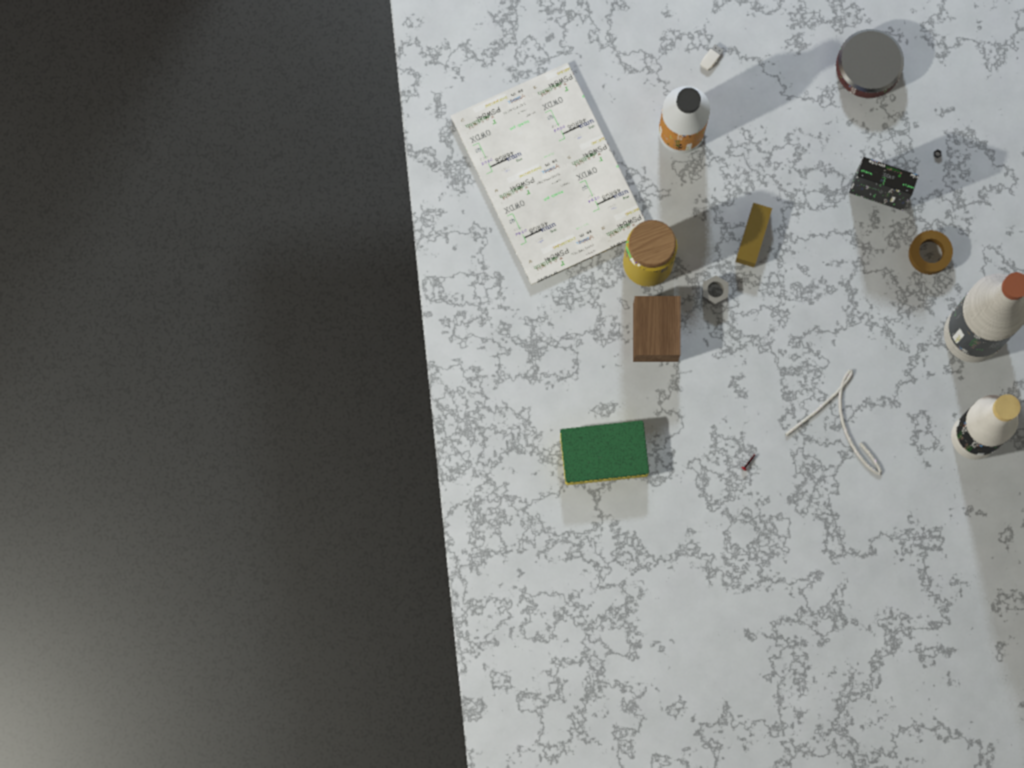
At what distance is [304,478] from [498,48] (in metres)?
0.889

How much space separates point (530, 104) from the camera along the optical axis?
3.485 m

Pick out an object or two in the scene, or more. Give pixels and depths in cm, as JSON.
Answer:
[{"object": "bottle", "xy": [684, 119], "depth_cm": 336.3}, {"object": "sponge", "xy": [604, 452], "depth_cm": 338.8}]

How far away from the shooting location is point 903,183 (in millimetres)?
3386

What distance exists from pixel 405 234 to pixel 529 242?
748 millimetres

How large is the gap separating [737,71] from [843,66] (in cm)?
13.8

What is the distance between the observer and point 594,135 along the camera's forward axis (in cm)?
347.8

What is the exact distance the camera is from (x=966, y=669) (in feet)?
11.058

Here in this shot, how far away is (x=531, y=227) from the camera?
3457mm

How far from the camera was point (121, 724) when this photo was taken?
13.285 feet

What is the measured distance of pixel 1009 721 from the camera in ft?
11.022

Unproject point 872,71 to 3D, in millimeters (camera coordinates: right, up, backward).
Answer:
(462, 401, -3466)

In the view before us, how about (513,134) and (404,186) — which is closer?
(513,134)

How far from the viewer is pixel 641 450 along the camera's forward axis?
3388 mm

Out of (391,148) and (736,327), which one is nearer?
(736,327)

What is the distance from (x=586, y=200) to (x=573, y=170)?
43mm

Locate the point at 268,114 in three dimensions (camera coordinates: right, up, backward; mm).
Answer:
(-379, 420, -4210)
